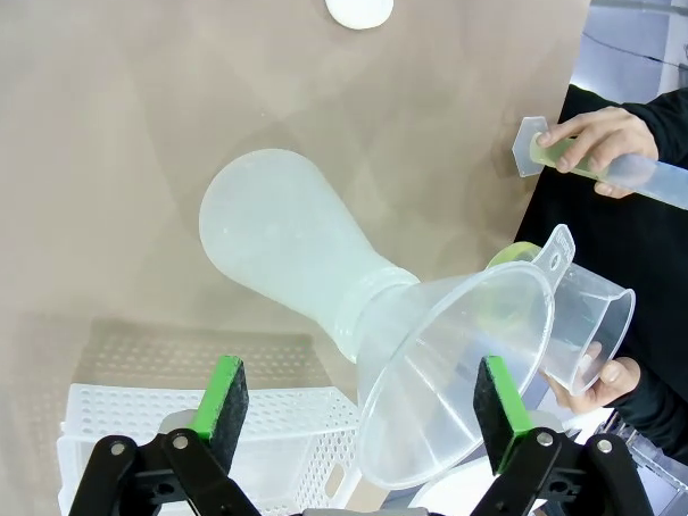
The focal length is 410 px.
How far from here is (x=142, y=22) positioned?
0.691 ft

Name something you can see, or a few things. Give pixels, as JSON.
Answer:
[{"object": "clear funnel", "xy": [457, 359]}, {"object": "clear beaker", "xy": [588, 317]}, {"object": "translucent conical flask", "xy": [288, 244]}]

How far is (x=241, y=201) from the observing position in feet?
0.894

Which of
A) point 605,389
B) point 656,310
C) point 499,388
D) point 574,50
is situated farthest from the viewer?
point 574,50

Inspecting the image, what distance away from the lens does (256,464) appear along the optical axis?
40.9 cm

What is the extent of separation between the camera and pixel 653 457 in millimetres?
4486

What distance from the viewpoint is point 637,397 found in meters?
0.382

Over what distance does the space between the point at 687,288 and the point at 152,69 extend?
0.540 meters

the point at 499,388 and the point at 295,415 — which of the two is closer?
the point at 499,388

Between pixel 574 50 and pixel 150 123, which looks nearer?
pixel 150 123

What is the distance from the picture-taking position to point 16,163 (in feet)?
0.660

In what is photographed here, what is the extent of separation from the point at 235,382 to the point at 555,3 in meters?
0.511

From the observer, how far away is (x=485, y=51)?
352 millimetres

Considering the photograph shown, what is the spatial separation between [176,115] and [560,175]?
1.427ft

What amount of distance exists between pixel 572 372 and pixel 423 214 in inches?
7.87

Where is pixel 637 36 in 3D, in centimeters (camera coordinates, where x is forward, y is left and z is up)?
(184.6, -186.1, 141.3)

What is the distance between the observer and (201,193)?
27.8 cm

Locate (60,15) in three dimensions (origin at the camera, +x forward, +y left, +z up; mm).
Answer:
(180, 178, 153)
